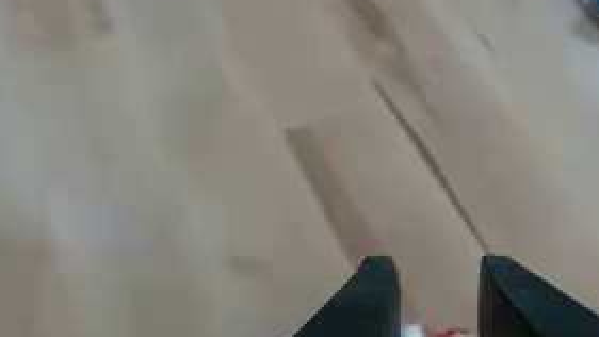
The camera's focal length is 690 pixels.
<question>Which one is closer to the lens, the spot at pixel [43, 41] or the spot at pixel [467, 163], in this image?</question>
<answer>The spot at pixel [467, 163]</answer>
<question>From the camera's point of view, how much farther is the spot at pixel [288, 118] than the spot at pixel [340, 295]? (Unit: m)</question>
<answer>0.185m</answer>
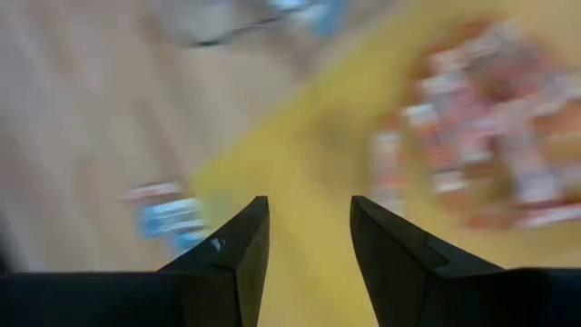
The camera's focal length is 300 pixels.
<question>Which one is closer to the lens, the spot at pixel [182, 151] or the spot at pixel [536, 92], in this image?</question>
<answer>The spot at pixel [536, 92]</answer>
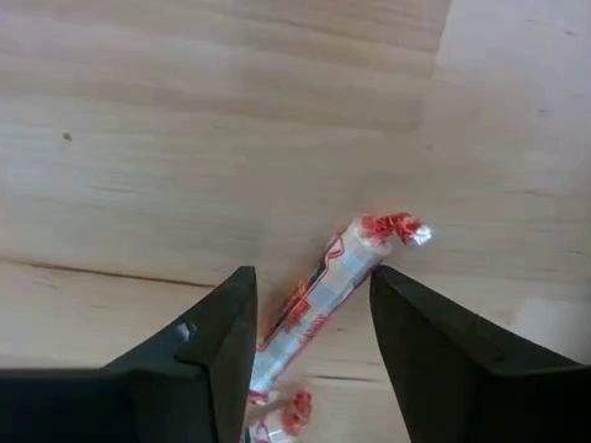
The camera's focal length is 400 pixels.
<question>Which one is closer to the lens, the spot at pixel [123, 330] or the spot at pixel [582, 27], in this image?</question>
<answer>The spot at pixel [582, 27]</answer>
